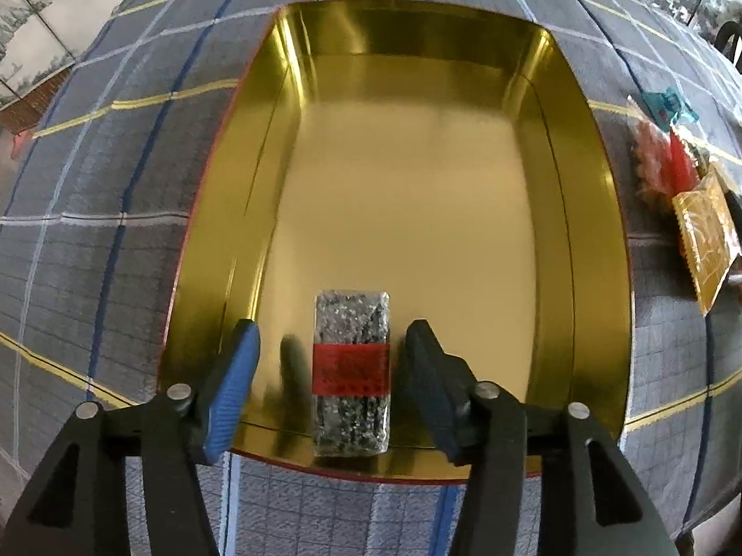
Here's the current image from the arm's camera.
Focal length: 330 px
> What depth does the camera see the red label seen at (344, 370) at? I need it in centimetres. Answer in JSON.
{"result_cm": 10.6}
